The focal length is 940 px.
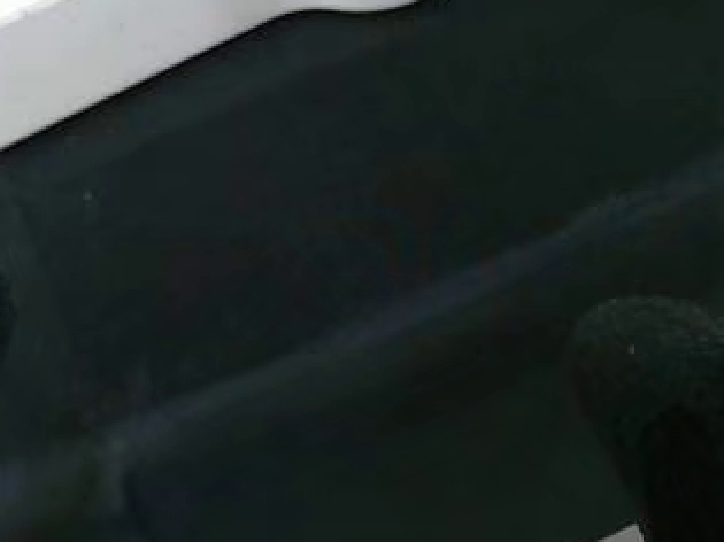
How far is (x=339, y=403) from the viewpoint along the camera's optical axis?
0.627ft

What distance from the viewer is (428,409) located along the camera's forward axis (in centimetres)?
19.7

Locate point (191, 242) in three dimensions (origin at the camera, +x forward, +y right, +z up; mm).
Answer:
(210, -39, 6)

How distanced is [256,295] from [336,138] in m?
0.049

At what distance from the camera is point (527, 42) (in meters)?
0.246

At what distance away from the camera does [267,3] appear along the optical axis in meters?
0.252

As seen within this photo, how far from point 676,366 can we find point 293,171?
0.475ft

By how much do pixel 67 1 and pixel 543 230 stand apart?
4.87 inches

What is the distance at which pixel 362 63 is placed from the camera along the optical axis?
0.245 metres

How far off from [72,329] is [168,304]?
0.021 metres

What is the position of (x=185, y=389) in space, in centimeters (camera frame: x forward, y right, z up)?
(19.0, -3.6, -2.4)

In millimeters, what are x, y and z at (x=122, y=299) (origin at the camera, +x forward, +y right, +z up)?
(202, -52, -6)

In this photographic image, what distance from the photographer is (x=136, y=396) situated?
0.619ft

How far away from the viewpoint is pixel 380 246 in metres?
0.209

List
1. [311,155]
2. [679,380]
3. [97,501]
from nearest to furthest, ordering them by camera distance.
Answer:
[679,380] < [97,501] < [311,155]

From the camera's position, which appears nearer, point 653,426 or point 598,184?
point 653,426

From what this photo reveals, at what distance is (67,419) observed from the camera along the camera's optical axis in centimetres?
18.6

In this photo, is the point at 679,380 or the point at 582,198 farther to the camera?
the point at 582,198

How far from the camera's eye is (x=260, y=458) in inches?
7.37

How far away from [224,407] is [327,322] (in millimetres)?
28

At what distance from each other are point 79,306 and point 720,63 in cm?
16.5

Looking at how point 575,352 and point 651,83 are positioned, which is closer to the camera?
point 575,352

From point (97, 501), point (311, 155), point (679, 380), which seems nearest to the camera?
point (679, 380)
